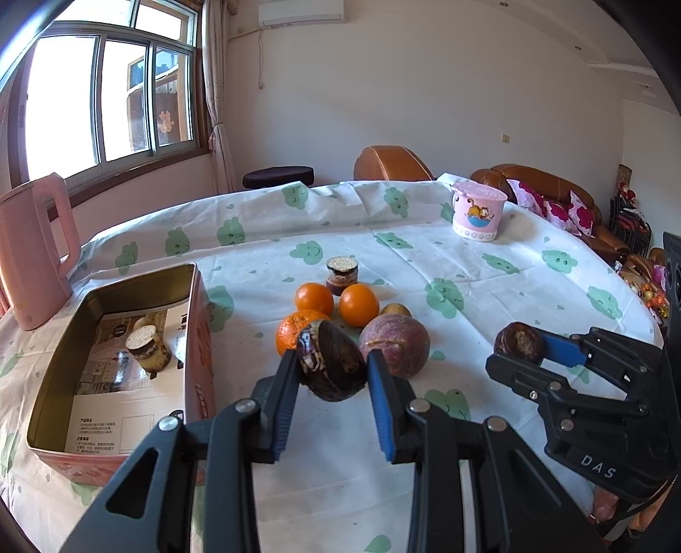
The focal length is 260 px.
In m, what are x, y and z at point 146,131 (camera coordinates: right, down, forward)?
(-1.255, -1.072, 1.158)

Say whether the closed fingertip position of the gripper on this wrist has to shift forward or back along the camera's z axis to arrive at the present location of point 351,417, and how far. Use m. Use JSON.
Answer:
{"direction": "forward", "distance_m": 0.023}

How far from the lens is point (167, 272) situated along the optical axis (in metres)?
0.230

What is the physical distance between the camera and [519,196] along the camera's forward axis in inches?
68.51

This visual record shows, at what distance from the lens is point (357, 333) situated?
219mm

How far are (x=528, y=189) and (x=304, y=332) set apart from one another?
2.523 metres

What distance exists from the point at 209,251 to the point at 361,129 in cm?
229.4

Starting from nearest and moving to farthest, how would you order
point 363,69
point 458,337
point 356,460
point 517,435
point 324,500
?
point 517,435, point 324,500, point 356,460, point 458,337, point 363,69

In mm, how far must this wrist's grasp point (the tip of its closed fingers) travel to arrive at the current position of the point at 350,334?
88

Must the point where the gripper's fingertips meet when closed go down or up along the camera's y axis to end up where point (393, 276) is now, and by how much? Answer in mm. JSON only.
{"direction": "up", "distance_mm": 52}

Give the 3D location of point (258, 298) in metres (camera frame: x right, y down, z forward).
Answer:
(-0.076, 0.008, 0.259)

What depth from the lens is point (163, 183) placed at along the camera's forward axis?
1.353m

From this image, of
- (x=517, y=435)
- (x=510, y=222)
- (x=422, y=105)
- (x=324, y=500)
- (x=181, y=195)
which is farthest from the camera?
(x=422, y=105)

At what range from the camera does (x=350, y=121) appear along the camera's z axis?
6.671ft

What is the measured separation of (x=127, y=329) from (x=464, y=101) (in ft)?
9.521

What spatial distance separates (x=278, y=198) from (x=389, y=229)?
188mm

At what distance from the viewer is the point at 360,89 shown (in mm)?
1845

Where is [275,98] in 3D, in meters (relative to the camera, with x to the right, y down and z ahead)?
(-0.538, -1.795, 1.887)

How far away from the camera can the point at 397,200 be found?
432mm

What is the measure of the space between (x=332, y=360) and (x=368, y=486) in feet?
0.271

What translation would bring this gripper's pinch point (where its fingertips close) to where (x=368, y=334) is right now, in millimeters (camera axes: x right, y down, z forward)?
(23, -7, 34)

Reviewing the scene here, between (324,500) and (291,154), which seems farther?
(291,154)

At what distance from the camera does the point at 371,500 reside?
106 millimetres

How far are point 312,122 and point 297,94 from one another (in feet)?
1.083

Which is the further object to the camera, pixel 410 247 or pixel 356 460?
pixel 410 247

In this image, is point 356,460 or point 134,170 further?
point 134,170

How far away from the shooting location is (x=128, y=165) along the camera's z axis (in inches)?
41.18
